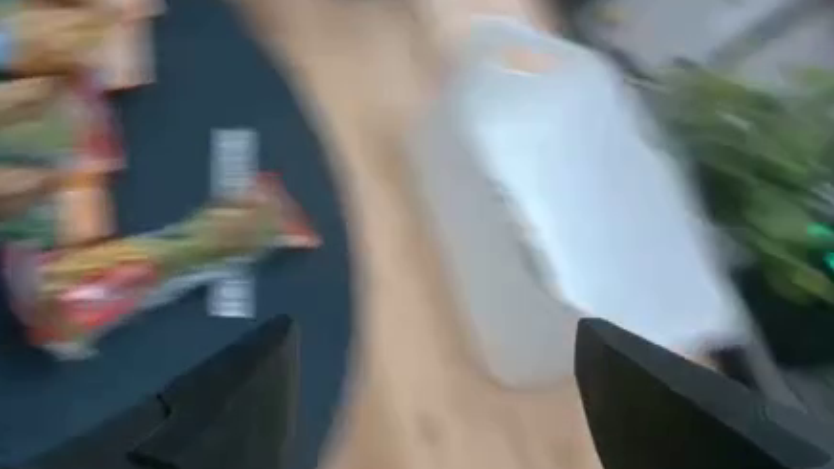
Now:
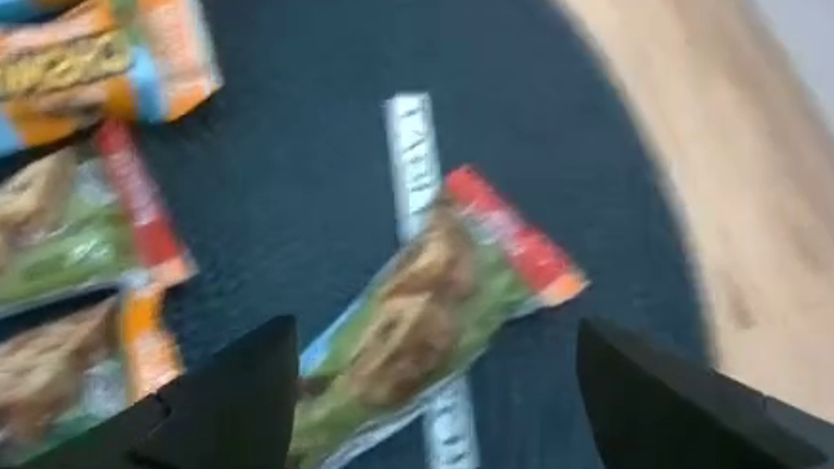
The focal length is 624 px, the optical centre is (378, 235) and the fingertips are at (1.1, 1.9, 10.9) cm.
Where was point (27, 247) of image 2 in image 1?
[17, 120]
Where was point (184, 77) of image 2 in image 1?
[132, 68]
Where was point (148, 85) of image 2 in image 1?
[111, 64]
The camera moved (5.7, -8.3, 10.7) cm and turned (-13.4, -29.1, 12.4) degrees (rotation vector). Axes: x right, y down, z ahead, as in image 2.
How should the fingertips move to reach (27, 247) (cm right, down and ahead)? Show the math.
In image 1: (17, 120)
Lens distortion: small
Corrected for the turn = (17, 120) rotated by (13.4, 29.1, -12.4) degrees = (329, 30)
Disparity in x = 329 - 27 = 302 px
Pixels from centre = 329 - 378 = -49 px
Depth = (focal length * move right - pixels from centre * move ahead) / disparity = (624 * 5.7 - (-49) * 10.7) / 302 = (3556.8 - (-524.3)) / 302 = 4081.1 / 302 = 13.5 cm
Right of the camera = (x - centre x) * depth / focal length = (27 - 378) * 13.5 / 624 = -7.6 cm
Down from the camera = (y - centre y) * depth / focal length = (247 - 235) * 13.5 / 624 = 0.3 cm
From the fingertips = (right, down, depth) - fingertips = (-7.6, 0.3, 13.5) - (1.1, 1.9, 10.9) = (-8.7, -1.6, 2.6) cm
Would closing now pinch that exact spot? no
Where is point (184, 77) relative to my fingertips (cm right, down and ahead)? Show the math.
In image 1: (132, 68)
Lens distortion: small
Corrected for the turn = (132, 68) rotated by (13.4, 29.1, -12.4) degrees = (408, -58)
Disparity in x = 408 - 184 = 224 px
Pixels from centre = 408 - 378 = 30 px
Depth = (focal length * move right - pixels from centre * move ahead) / disparity = (624 * 5.7 - 30 * 10.7) / 224 = (3556.8 - 321) / 224 = 3235.8 / 224 = 14.4 cm
Right of the camera = (x - centre x) * depth / focal length = (184 - 378) * 14.4 / 624 = -4.5 cm
Down from the camera = (y - centre y) * depth / focal length = (77 - 235) * 14.4 / 624 = -3.6 cm
From the fingertips = (right, down, depth) - fingertips = (-4.5, -3.6, 14.4) - (1.1, 1.9, 10.9) = (-5.6, -5.5, 3.5) cm
Would closing now pinch that exact spot? no
